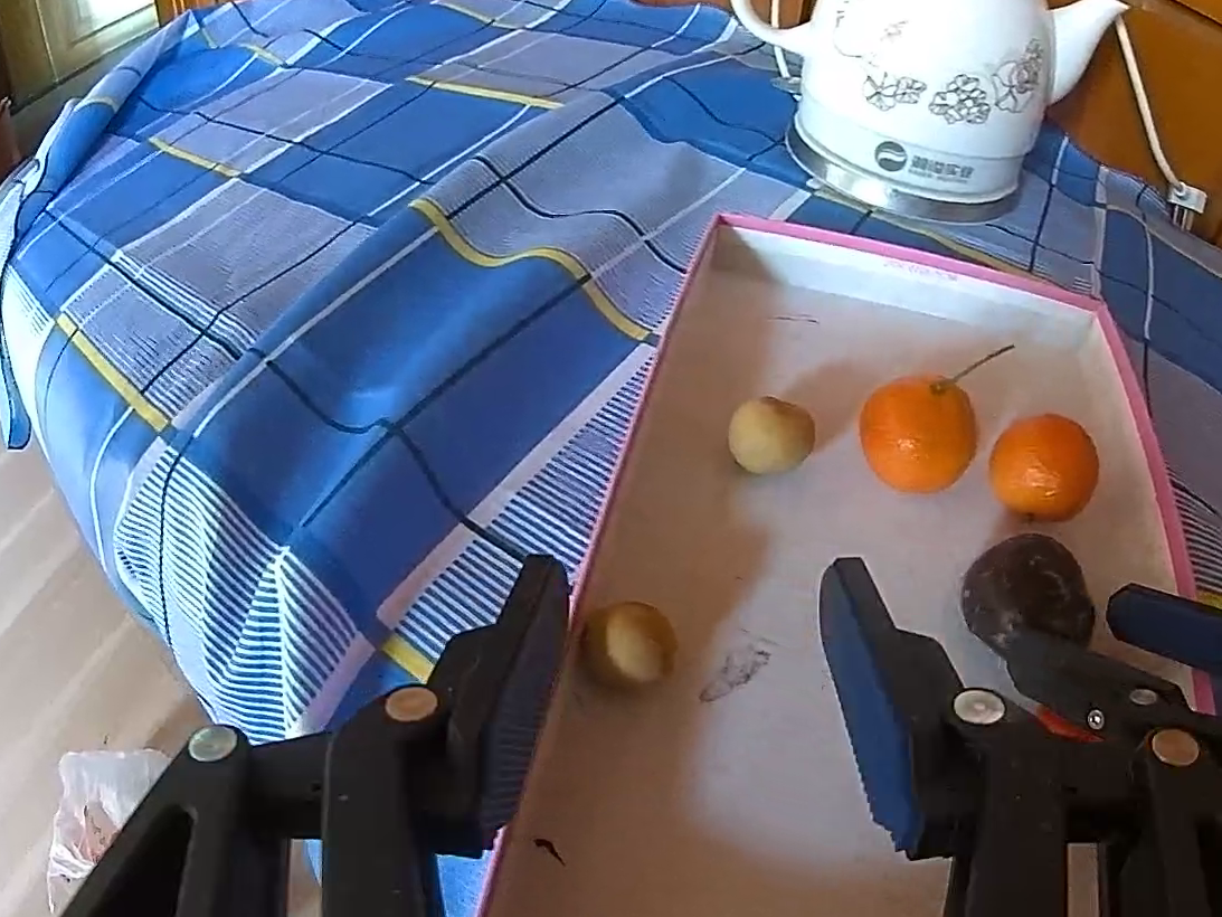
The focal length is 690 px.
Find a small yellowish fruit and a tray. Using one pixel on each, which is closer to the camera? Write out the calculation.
Small yellowish fruit: pixel (767, 433), depth ≈ 21.8 cm
Tray: pixel (699, 892), depth ≈ 13.7 cm
Compare the depths: 13.7 < 21.8
Closer to the camera: tray
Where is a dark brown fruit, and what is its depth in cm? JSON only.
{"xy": [1029, 579], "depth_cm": 17.9}
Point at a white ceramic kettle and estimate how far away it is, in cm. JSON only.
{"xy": [935, 54], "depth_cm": 30.6}
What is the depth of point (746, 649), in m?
0.186
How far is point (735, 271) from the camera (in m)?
0.302
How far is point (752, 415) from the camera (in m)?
0.220
